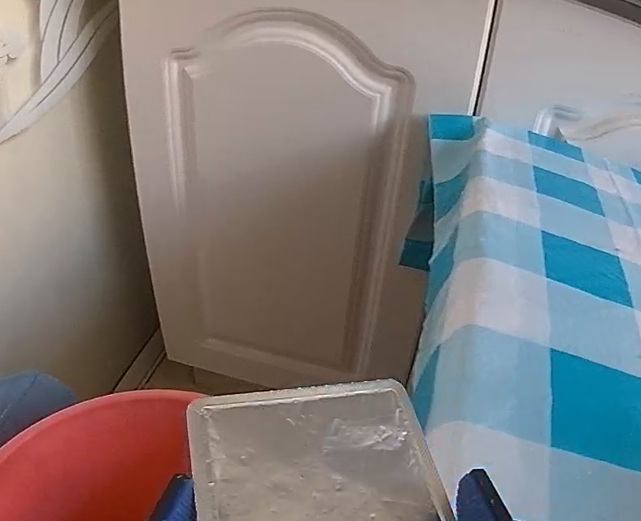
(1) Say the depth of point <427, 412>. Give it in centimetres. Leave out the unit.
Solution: 19.5
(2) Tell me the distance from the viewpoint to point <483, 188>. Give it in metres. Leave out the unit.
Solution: 0.330
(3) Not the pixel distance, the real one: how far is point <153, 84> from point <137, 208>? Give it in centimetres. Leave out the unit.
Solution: 29.0
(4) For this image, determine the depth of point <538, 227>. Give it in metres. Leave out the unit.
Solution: 0.294
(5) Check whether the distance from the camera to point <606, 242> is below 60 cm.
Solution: Yes.
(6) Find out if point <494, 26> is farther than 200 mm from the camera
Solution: Yes.
